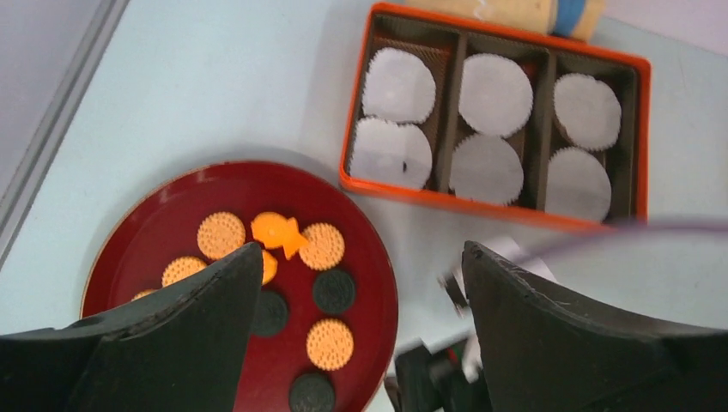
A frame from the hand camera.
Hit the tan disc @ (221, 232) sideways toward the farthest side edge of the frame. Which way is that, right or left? right
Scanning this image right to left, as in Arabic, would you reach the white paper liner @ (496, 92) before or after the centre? before
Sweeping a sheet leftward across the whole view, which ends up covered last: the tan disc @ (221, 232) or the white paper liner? the tan disc
